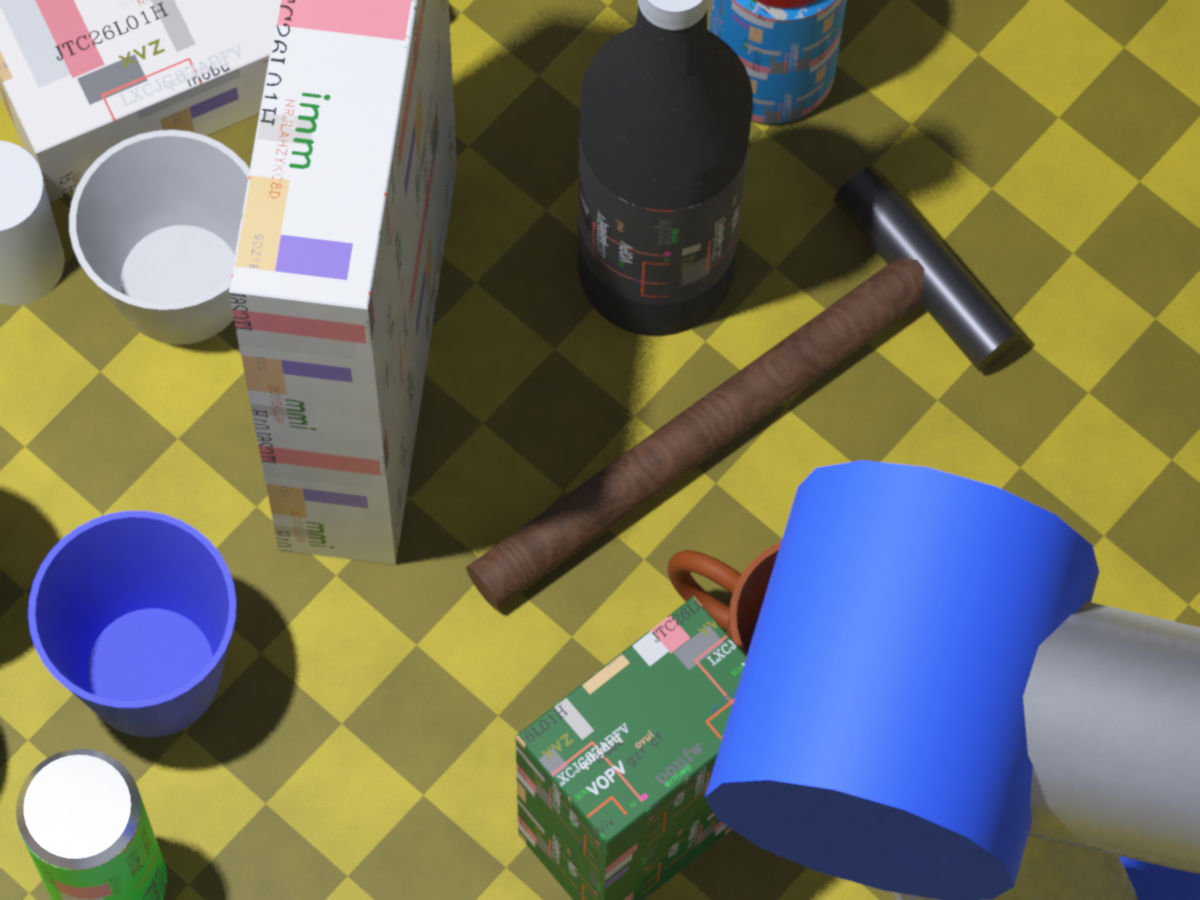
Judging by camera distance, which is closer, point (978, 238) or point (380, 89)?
point (380, 89)

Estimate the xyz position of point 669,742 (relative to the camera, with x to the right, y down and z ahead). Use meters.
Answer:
(0.029, 0.123, 1.688)

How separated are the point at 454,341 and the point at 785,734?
2.243 ft

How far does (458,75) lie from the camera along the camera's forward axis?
197.4cm

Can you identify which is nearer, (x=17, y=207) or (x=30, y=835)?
(x=30, y=835)

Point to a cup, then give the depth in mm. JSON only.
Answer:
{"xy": [163, 231], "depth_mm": 1939}

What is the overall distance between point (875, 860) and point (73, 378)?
0.712 meters

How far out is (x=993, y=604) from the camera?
1279mm

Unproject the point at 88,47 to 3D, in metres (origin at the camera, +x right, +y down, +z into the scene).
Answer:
(-0.243, -0.192, 1.913)

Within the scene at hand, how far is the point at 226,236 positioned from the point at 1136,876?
23.08 inches

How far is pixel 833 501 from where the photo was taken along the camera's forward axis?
1.304 metres

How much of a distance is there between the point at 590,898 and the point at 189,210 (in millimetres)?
394

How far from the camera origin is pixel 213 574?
1802 mm

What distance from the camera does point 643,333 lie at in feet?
6.317

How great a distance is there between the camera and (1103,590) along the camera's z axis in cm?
188.6

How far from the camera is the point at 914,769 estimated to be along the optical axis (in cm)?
125.5

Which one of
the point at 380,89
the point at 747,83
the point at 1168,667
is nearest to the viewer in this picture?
the point at 1168,667

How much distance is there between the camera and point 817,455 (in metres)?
1.907
